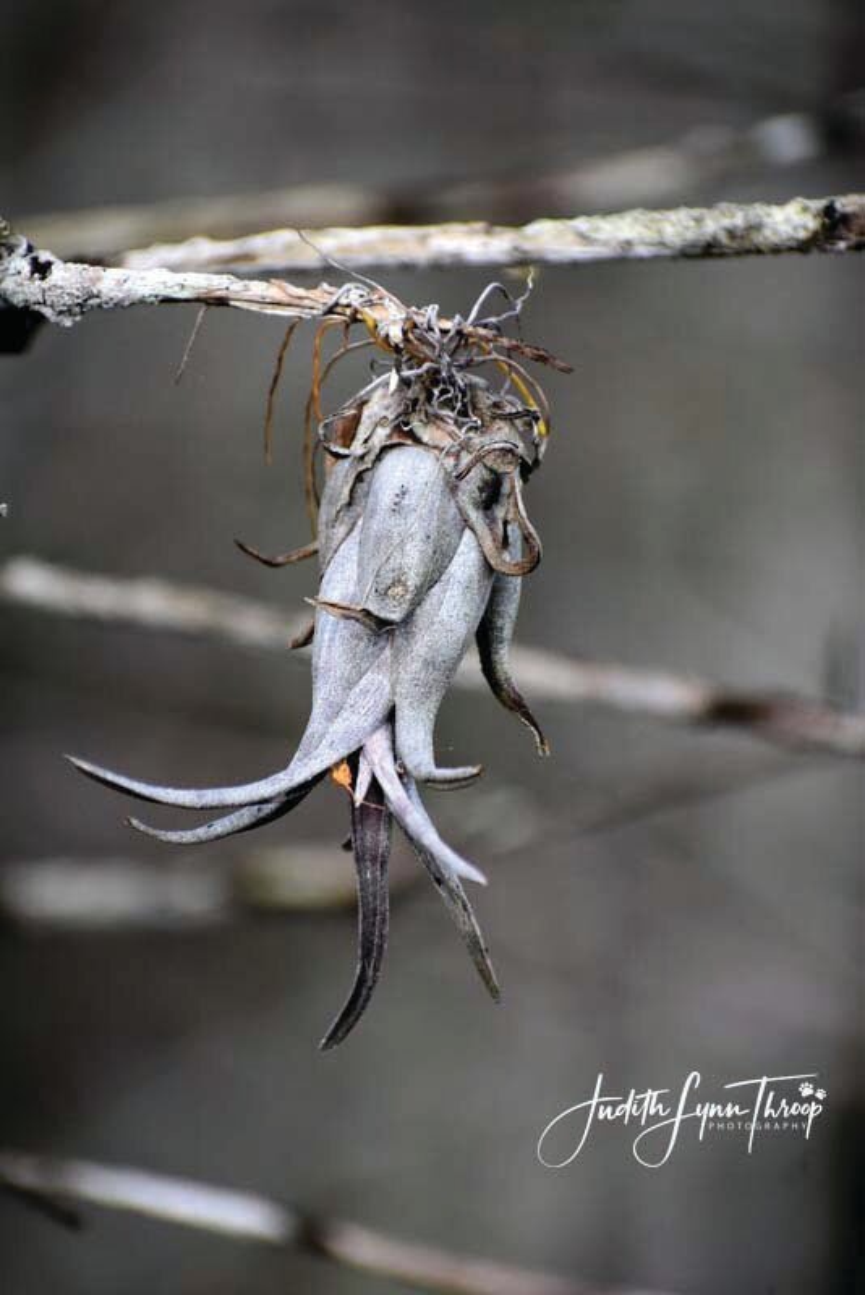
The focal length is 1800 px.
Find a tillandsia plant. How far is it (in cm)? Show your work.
Position in the image: (402, 591)
Opposite edges: (324, 1044), (493, 287)
Span in pixels = sqrt((493 - 324)^2 + (1044 - 287)^2) = 776 px
True span: about 12.5 cm
Depth = focal length * true span / span in pixels = 1800 * 12.5 / 776 = 29.0 cm
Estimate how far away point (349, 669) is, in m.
0.290
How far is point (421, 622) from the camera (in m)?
0.290
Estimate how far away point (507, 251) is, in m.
0.331
